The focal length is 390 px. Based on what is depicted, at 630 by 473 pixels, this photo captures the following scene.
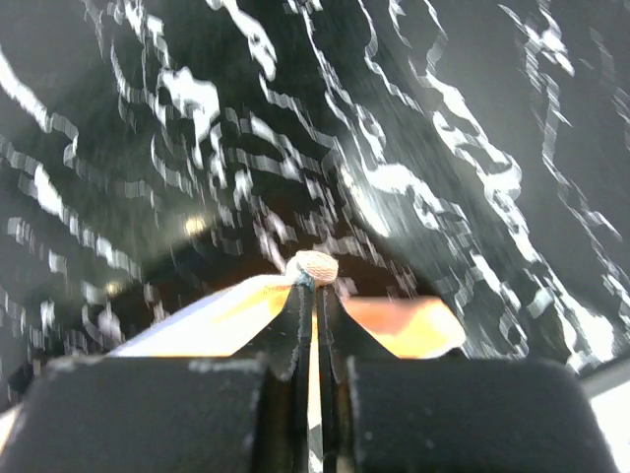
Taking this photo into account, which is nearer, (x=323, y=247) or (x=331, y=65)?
(x=331, y=65)

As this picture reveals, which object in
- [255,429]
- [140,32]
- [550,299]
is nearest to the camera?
[255,429]

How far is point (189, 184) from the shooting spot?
0.877 ft

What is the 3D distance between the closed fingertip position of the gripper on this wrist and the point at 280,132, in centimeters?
14.3

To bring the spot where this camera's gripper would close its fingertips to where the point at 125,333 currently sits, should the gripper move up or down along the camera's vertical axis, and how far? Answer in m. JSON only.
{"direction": "down", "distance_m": 0.055}

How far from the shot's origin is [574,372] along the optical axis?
33.0 centimetres

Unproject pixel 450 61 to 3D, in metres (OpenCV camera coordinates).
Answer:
(0.084, -0.114, 0.243)

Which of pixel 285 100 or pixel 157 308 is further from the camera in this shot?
pixel 157 308

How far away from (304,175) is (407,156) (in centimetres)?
7.1

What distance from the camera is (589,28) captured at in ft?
0.781

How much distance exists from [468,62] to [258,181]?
0.515 feet

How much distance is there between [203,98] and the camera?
24.8 cm

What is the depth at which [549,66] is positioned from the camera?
0.245 m

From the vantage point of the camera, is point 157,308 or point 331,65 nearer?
point 331,65

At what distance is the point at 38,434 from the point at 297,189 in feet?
0.804

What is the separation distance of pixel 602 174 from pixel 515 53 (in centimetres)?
10.9

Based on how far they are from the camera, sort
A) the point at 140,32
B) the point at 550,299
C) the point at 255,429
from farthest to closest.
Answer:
the point at 550,299, the point at 140,32, the point at 255,429

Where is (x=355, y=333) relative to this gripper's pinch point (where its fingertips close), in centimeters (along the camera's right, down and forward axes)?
(1.1, 0.3, -5.6)

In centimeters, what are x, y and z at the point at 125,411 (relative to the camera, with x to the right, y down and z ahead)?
(-1.6, 1.4, 3.1)

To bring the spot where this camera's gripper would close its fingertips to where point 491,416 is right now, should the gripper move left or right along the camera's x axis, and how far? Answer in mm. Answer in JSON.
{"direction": "right", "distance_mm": 16}

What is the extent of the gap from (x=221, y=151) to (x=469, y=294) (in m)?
0.214

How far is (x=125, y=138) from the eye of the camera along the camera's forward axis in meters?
0.256

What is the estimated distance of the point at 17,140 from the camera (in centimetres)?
25.5

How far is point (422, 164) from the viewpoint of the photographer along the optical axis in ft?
0.872

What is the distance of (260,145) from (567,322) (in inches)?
11.08

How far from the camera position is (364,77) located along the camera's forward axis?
24.6cm

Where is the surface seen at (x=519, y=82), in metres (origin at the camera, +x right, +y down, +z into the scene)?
(0.130, -0.103, 0.248)
